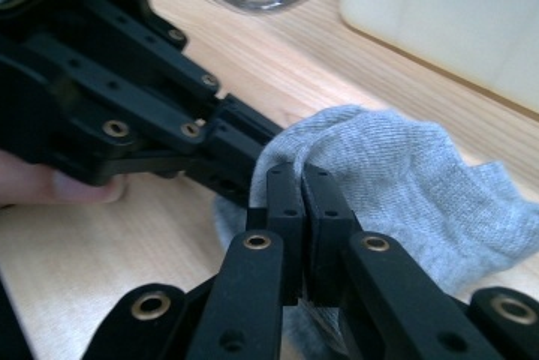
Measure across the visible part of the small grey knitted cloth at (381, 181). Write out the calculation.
Physical size: about 8.2 cm
Opposite edges: (279, 136), (536, 250)
Size in pixels = sqrt((536 - 279)^2 + (250 - 136)^2) = 281 px
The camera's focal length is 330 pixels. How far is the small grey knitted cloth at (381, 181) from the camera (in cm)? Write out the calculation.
Distance = focal length * physical size / size in pixels = 330 * 8.2 / 281 = 9.6 cm
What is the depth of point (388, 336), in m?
0.051
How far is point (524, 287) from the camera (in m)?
0.113
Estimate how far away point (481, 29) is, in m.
0.150
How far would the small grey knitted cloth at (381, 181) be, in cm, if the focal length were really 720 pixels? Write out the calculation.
Distance = focal length * physical size / size in pixels = 720 * 8.2 / 281 = 21.0 cm
